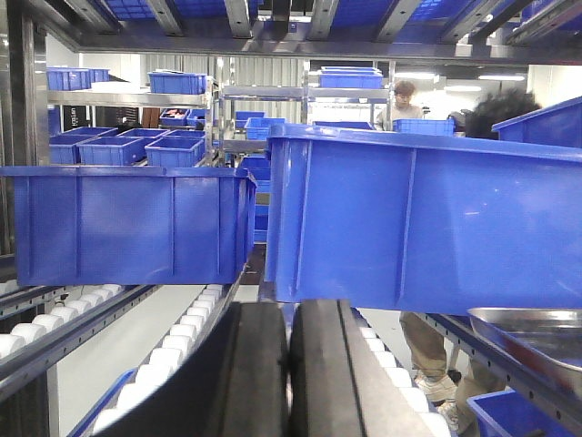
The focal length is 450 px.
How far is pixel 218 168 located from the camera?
0.587m

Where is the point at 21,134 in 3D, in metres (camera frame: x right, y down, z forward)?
(-0.482, -0.119, 0.840)

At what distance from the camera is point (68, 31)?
2.998 feet

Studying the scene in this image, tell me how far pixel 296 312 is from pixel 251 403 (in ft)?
0.103

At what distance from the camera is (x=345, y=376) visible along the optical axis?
0.077 metres

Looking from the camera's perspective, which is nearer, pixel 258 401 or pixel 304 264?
pixel 258 401

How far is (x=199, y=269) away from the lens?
2.318 ft

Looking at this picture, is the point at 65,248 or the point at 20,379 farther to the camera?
the point at 65,248

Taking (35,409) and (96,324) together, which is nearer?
(96,324)

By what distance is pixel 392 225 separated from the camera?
445mm

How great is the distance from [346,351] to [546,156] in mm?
440

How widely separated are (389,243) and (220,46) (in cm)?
65.5

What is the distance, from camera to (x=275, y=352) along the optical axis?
8.3 cm

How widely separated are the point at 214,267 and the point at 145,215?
0.442 feet

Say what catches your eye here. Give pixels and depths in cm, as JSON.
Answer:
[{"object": "silver tray", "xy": [537, 331], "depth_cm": 42.3}]

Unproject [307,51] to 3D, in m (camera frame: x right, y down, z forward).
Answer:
(0.056, -0.308, 0.942)

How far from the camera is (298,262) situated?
1.414ft

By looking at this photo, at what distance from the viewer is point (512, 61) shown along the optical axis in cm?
96.3
